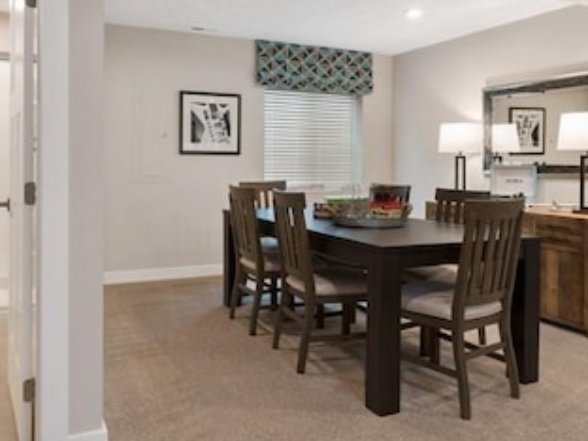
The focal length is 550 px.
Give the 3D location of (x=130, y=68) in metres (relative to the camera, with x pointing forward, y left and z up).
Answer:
(4.98, 1.52, 1.40)

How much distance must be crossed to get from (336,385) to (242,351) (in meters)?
0.70

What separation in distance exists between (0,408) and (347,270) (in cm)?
196

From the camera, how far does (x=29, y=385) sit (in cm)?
207

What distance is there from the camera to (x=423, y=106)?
19.0 ft

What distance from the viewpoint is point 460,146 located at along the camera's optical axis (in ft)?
16.0

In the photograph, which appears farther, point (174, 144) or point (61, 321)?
point (174, 144)

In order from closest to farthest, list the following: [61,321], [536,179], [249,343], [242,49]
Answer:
[61,321]
[249,343]
[536,179]
[242,49]

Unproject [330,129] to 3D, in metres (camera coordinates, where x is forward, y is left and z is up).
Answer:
(6.05, -0.39, 1.01)

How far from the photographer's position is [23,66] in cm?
201

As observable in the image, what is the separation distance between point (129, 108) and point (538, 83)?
3.51 metres

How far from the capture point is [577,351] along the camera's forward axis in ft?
11.3

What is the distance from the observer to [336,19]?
15.2 feet

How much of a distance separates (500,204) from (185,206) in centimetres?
349

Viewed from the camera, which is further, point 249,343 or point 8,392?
point 249,343

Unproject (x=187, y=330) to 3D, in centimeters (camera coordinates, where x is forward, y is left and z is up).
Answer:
(366, 72, -73)

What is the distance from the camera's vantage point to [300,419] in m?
2.43

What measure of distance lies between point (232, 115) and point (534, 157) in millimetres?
2753

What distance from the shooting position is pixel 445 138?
4.97 meters

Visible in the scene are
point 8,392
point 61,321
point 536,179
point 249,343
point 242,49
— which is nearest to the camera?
point 61,321

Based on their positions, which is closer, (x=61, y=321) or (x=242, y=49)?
(x=61, y=321)

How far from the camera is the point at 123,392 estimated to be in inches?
105

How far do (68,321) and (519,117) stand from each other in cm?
399
